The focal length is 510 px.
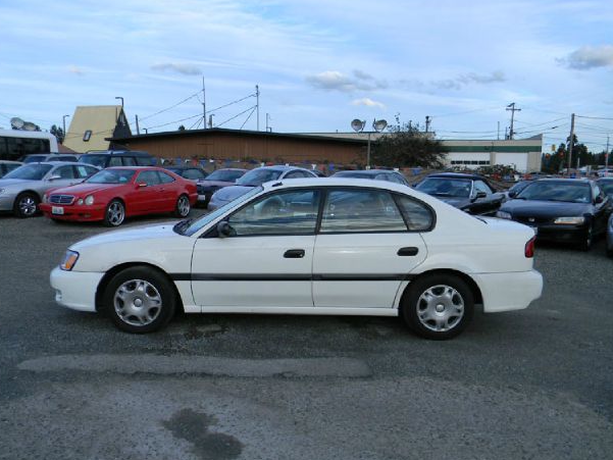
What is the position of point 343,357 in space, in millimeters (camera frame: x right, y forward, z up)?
(315, 4396, -1094)

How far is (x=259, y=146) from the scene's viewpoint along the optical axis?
123 ft

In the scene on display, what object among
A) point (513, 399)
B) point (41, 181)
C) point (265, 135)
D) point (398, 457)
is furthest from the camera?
point (265, 135)

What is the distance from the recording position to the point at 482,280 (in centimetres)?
473

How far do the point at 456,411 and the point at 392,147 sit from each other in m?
39.0

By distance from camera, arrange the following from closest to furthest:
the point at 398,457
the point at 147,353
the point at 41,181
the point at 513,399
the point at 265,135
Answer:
the point at 398,457, the point at 513,399, the point at 147,353, the point at 41,181, the point at 265,135

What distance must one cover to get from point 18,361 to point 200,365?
1.47 m

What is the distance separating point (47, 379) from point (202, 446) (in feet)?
5.19

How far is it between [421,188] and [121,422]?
10.6 m

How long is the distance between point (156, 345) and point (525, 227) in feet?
12.3

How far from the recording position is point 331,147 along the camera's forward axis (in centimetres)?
3962

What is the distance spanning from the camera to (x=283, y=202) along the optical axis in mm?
4833

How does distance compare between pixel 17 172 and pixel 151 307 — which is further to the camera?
pixel 17 172

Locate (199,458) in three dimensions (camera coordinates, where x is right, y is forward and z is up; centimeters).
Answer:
(-61, 290, -129)

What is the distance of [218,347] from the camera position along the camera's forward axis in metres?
4.58

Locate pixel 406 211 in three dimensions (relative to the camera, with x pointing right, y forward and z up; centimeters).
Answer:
(94, 484, 17)

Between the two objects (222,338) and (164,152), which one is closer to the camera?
(222,338)

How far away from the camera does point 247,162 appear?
30892 mm

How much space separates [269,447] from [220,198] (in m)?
10.0

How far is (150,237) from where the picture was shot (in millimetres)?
4865

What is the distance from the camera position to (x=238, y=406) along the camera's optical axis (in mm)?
3517

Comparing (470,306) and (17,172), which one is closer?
(470,306)

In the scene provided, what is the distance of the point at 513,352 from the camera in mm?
4612
